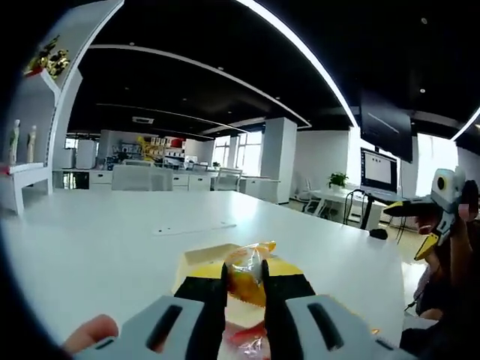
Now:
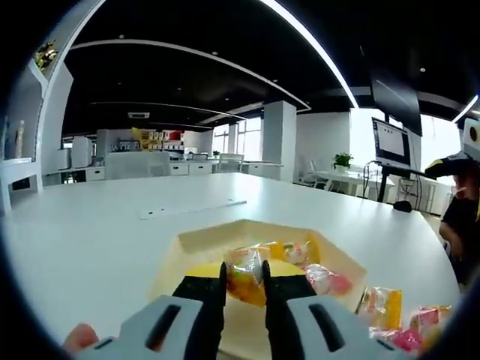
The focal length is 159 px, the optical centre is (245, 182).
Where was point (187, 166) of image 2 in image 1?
[187, 177]
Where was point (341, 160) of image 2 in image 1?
[336, 180]
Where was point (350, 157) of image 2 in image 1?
[345, 177]
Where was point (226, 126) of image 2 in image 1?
[228, 137]
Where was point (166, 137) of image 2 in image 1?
[167, 144]
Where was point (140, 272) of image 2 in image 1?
[161, 275]
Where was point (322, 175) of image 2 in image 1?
[316, 194]
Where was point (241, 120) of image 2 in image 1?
[243, 133]
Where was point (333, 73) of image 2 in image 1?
[334, 92]
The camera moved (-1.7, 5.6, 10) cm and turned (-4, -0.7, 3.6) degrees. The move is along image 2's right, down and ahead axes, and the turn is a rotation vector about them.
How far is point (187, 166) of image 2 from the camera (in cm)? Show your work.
Match in image 1: (187, 177)
Lens distortion: small
With the camera's turn undone = (187, 177) rotated by (4, 0.7, -3.6) degrees = (188, 169)
Shift in y = 169 − 166 = 3 px, too small to triangulate
Estimated depth ≈ 219.0 cm
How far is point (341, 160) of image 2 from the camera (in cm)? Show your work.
Match in image 1: (336, 180)
Lens distortion: too large to triangulate
Estimated depth ≈ 231.0 cm
